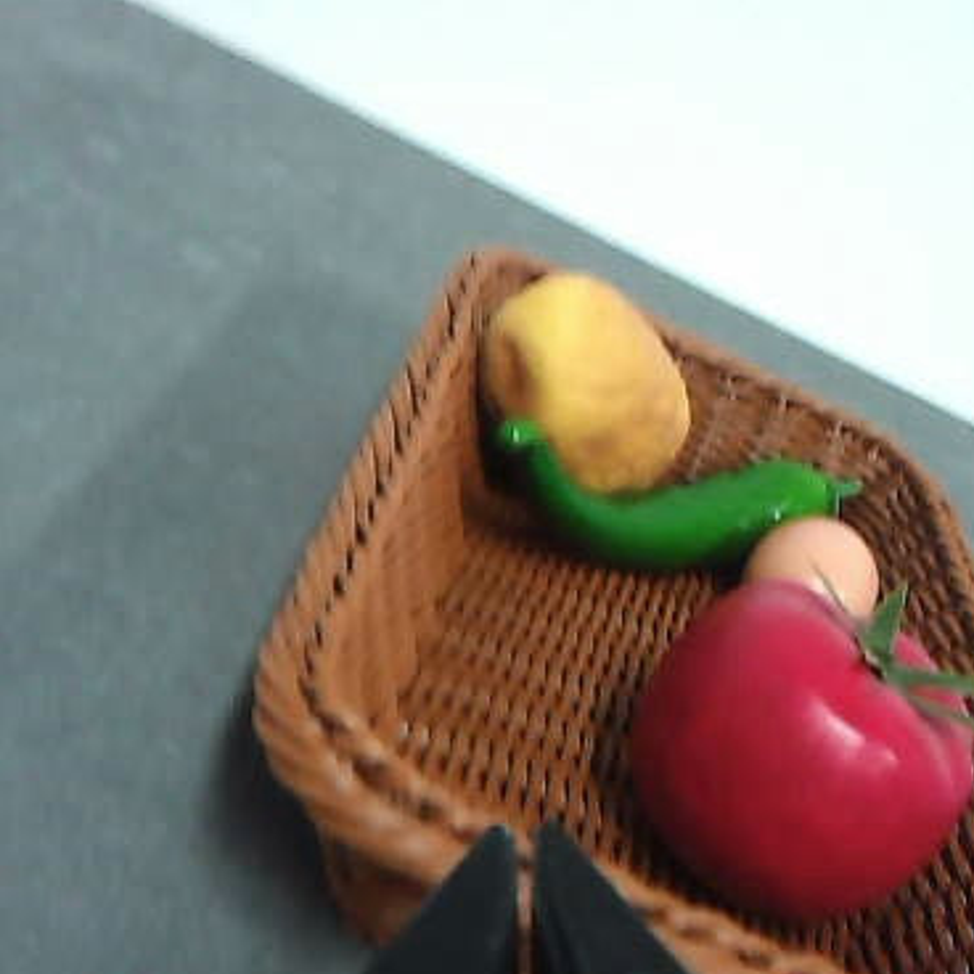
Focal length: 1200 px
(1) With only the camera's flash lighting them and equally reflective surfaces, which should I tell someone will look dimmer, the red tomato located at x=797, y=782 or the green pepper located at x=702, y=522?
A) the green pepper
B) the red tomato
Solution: A) the green pepper
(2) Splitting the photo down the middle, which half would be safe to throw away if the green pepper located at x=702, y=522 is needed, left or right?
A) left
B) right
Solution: A) left
